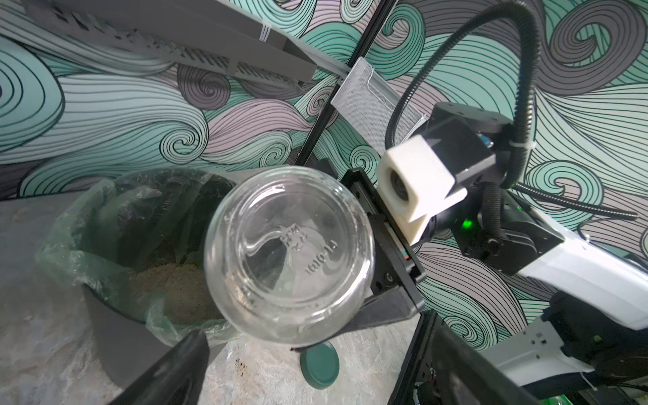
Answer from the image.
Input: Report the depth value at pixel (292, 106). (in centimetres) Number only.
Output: 73.9
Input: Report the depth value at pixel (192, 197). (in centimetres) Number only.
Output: 30.6
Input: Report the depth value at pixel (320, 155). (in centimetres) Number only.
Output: 91.8
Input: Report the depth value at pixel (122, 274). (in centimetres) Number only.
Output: 20.0
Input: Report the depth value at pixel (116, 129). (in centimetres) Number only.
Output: 45.4
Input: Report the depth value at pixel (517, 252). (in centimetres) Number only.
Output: 21.2
